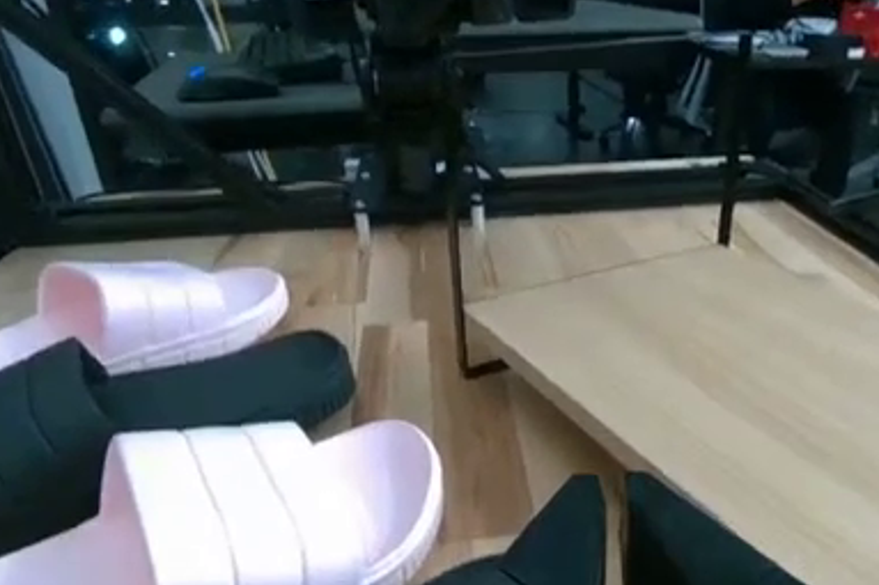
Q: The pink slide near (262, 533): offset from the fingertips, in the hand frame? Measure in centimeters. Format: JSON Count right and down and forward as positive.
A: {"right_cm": -10.9, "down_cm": 8.5, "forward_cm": 12.3}
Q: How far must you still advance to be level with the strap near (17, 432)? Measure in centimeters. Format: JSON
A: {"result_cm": 18.0}
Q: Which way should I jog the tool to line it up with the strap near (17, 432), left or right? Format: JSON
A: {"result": "left"}
